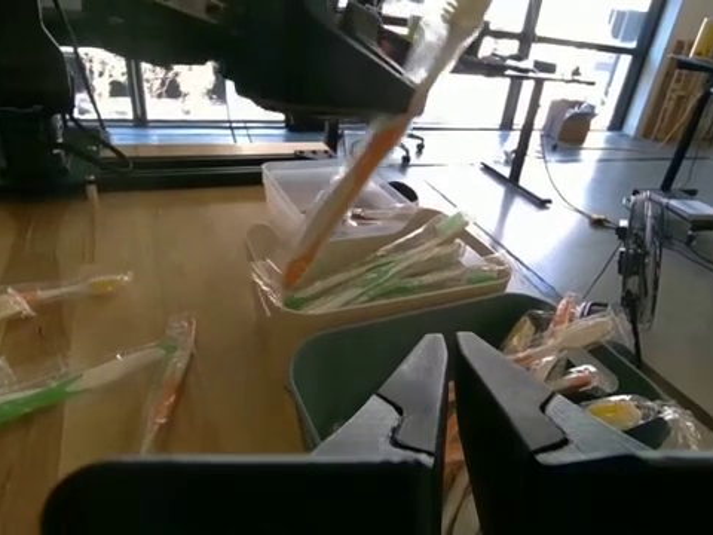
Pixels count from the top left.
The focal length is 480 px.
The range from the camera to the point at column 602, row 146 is 438.0 centimeters.
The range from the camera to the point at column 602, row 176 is 354.8 centimeters.
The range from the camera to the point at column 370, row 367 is 32.0 centimeters.
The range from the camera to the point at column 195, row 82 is 347.3 centimeters.
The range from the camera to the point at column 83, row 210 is 57.6 centimeters.
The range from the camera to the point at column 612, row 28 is 428.5 centimeters.
